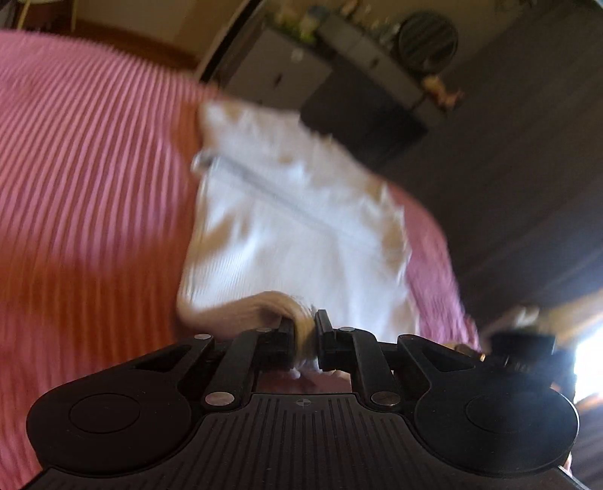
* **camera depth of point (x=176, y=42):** 123.4cm
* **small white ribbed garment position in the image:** (x=286, y=225)
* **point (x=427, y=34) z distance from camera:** 122.6cm
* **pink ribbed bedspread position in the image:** (x=83, y=196)
